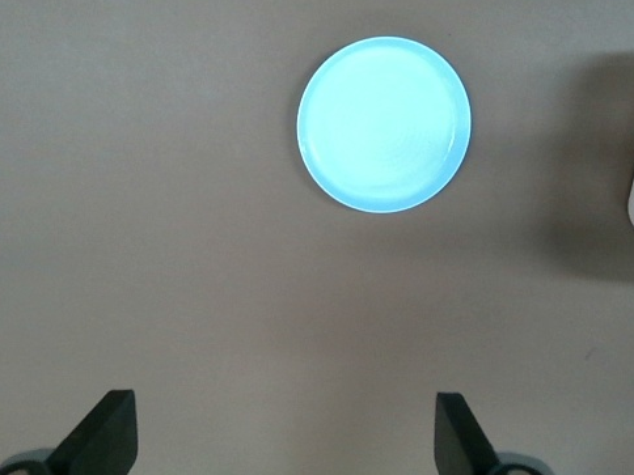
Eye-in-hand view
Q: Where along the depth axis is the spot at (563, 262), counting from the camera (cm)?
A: approx. 60.0 centimetres
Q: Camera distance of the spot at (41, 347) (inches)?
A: approx. 24.9 inches
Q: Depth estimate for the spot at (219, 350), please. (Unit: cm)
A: approx. 63.2 centimetres
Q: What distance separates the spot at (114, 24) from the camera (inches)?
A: approx. 21.1 inches
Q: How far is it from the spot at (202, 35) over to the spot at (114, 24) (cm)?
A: approx. 9.4 centimetres
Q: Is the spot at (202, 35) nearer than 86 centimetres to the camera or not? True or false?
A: true
